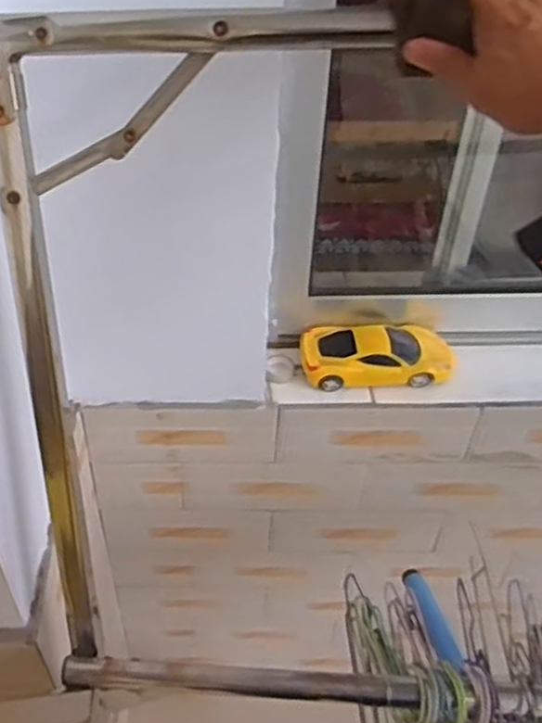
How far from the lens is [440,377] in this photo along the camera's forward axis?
38.61 inches

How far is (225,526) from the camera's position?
112.0 centimetres

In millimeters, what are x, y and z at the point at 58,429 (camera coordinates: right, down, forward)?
(-180, 58, 595)

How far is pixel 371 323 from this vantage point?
1.010 meters

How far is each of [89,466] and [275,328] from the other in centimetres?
32.8

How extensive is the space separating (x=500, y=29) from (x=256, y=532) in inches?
33.57

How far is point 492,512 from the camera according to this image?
1.135 metres

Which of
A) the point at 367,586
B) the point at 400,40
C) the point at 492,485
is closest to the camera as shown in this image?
the point at 400,40

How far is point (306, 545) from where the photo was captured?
1165 millimetres

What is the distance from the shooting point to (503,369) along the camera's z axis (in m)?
1.015

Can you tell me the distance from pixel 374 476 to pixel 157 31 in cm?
73.7

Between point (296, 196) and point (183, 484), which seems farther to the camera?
point (183, 484)

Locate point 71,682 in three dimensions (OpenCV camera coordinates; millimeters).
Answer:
(-184, 296, 659)

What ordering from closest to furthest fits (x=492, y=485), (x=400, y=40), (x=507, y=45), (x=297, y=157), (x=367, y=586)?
(x=507, y=45), (x=400, y=40), (x=297, y=157), (x=492, y=485), (x=367, y=586)

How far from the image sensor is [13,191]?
515 millimetres

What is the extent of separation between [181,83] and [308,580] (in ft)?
3.075

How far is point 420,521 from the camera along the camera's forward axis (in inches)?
45.33

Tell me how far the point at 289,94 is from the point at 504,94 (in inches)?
13.19

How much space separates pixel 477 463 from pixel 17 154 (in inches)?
30.88

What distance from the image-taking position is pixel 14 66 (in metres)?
0.497

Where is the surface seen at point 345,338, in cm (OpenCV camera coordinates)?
(9.6, -3.1, 97.3)

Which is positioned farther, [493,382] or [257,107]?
[493,382]
